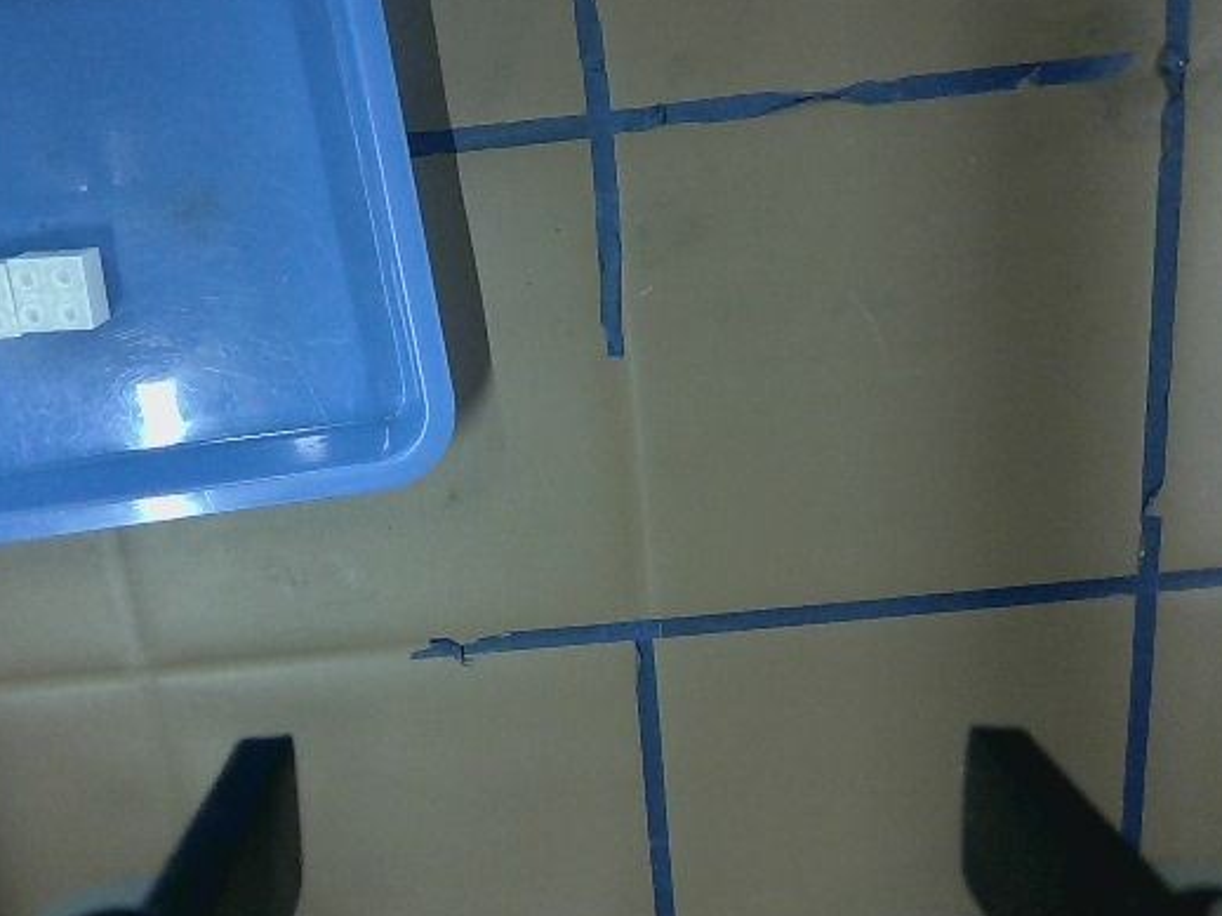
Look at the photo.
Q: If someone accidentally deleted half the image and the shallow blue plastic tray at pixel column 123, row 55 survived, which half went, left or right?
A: right
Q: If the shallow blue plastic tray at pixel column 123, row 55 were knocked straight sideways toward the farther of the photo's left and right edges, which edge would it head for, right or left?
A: right
